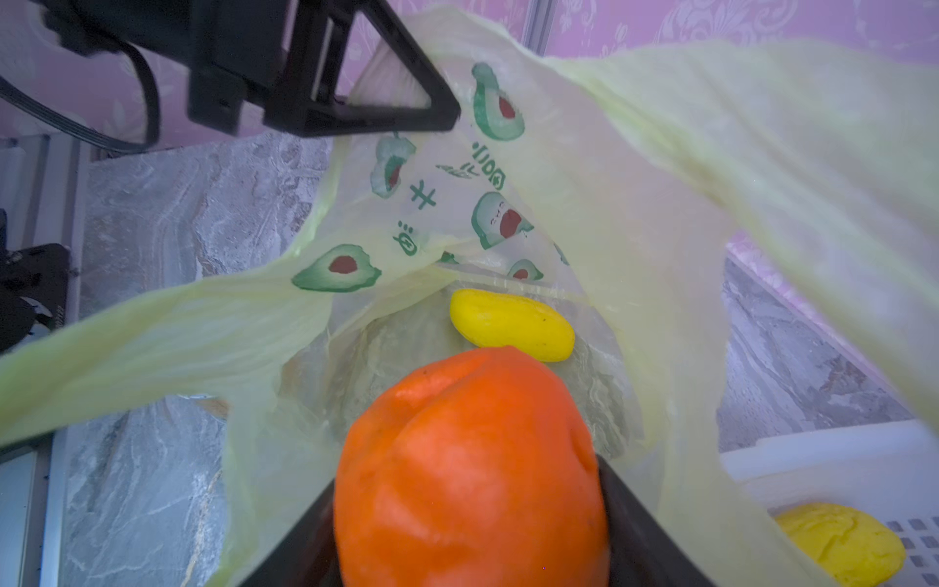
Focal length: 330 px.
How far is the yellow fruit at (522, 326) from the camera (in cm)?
32.5
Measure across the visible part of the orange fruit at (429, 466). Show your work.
Actual span ~ 6.0 cm
Edge pixels: (338, 466), (597, 466)
Apparent span = 597 - 338 = 259 px
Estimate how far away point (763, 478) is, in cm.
20.1
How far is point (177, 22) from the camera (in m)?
0.106
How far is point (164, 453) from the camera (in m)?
0.247
